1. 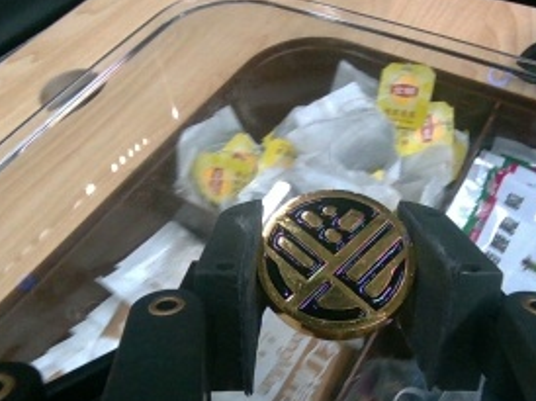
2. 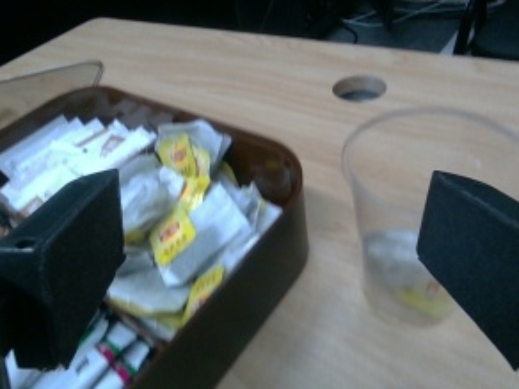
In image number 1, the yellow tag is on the right.
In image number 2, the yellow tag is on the left.
